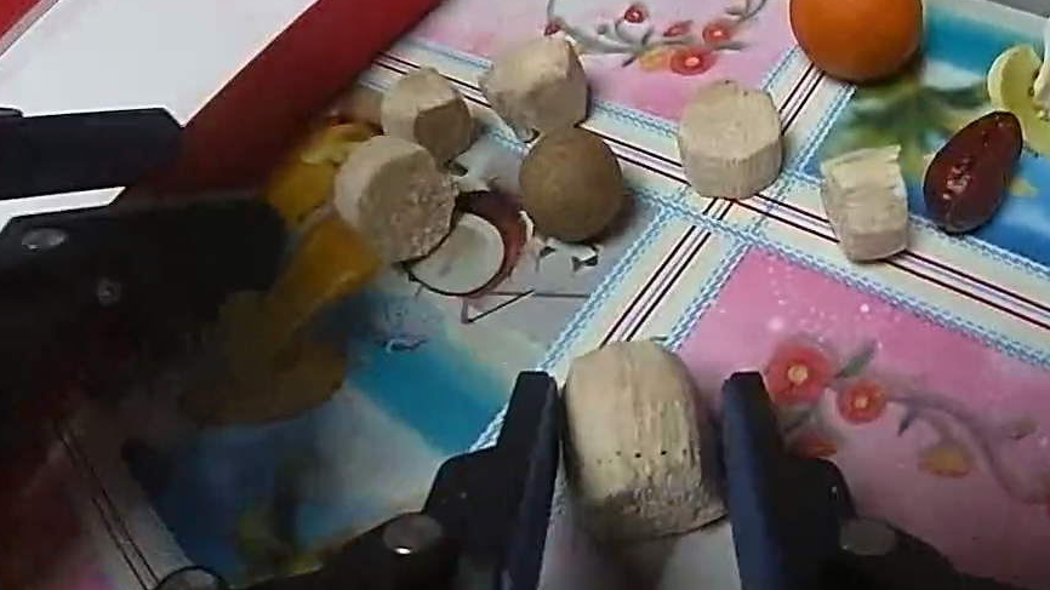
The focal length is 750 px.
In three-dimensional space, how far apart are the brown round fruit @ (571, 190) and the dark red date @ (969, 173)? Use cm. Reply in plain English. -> A string stretched from the brown round fruit @ (571, 190) to the dark red date @ (969, 173) would measure 8.1 centimetres.
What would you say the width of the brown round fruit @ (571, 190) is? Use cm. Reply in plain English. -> Side to side, the width of the brown round fruit @ (571, 190) is about 2.2 centimetres.
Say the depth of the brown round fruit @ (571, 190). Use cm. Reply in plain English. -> The brown round fruit @ (571, 190) appears at a camera distance of 15.4 centimetres.
